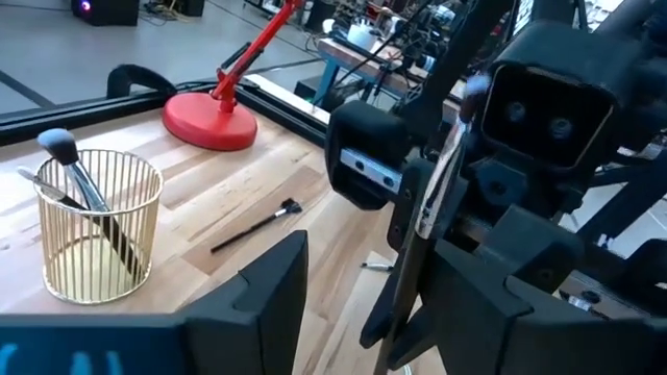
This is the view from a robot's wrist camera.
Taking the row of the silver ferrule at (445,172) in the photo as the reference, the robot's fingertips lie below it.
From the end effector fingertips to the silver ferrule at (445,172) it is 40 mm.
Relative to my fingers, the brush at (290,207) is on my left.
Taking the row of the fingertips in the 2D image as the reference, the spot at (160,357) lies below it.
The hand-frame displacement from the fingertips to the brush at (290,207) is 75 mm to the left, 127 mm down and 334 mm forward.
